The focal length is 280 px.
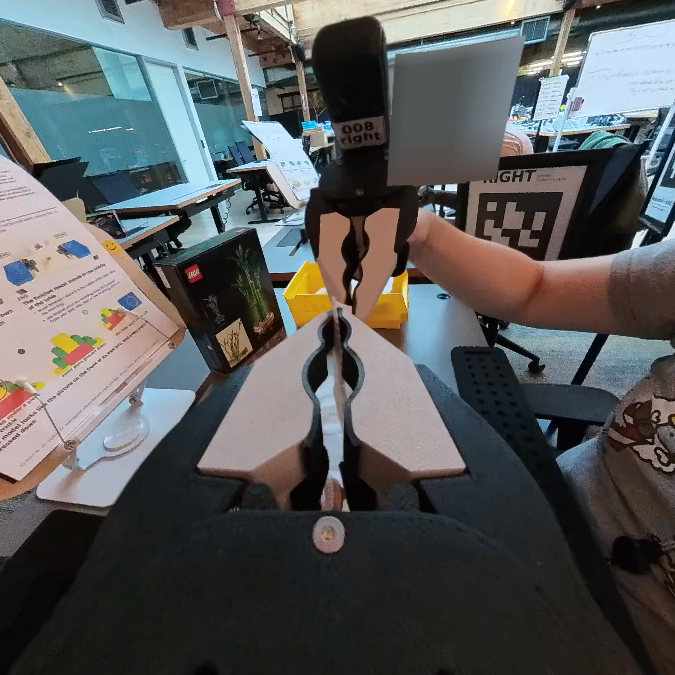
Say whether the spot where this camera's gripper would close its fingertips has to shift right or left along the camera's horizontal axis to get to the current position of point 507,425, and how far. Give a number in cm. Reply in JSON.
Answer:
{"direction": "right", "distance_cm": 25.7}

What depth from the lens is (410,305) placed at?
2.505 ft

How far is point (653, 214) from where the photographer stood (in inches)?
27.53

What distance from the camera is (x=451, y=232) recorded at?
329 mm

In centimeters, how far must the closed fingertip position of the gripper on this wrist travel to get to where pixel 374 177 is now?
13.9

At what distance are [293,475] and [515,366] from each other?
1708 mm

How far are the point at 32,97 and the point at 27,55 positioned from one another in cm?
44.3

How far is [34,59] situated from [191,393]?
5465 mm

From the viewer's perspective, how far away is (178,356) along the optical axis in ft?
2.278

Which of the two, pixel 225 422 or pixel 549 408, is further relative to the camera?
pixel 549 408

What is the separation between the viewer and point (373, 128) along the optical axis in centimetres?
21.4

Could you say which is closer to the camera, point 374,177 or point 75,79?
point 374,177

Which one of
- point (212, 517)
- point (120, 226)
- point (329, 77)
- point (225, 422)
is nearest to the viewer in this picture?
point (212, 517)

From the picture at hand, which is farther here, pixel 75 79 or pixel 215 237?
pixel 75 79

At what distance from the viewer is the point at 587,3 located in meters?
4.811

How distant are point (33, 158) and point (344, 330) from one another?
3.436 m

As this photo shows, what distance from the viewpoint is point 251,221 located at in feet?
15.316

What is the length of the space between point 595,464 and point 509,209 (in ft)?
1.661

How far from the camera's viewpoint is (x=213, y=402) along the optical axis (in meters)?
0.082

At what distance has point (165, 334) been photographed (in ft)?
1.601

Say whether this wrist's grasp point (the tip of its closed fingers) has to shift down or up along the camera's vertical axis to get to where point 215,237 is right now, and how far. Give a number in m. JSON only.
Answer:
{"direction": "up", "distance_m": 0.177}

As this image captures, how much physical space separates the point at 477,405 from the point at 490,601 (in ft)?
1.547

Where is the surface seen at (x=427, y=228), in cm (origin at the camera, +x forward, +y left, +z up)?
(31.6, -10.1, 12.2)

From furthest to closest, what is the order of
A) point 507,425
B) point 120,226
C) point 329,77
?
point 120,226
point 507,425
point 329,77

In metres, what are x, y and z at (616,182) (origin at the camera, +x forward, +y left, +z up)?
(0.867, -0.854, 0.475)

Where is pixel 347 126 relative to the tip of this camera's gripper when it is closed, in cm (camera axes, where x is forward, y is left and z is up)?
(6.1, -0.8, 14.5)

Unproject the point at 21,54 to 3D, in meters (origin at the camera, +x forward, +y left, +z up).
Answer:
(3.211, 3.586, 3.211)
